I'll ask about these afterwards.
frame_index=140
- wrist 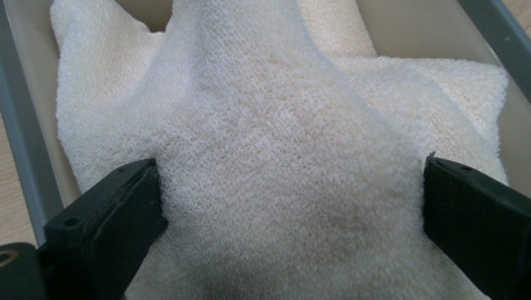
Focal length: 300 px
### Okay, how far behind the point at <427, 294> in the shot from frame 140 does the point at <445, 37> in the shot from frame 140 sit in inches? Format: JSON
{"answer_in": 2.8}

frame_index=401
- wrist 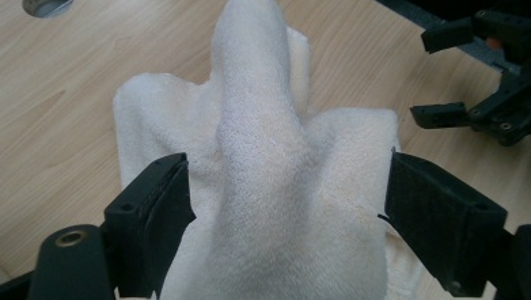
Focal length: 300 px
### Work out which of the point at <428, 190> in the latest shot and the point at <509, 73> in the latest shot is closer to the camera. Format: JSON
{"answer": "point at <428, 190> in the latest shot"}

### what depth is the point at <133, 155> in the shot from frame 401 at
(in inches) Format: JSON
{"answer_in": 8.9}

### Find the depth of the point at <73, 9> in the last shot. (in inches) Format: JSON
{"answer_in": 11.9}

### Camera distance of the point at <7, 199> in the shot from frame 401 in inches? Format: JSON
{"answer_in": 9.0}

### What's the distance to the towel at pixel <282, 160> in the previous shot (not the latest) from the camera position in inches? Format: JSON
{"answer_in": 3.1}

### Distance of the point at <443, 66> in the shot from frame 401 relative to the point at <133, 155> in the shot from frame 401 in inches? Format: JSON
{"answer_in": 12.9}

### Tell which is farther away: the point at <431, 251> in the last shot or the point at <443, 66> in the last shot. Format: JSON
{"answer": "point at <443, 66> in the last shot"}

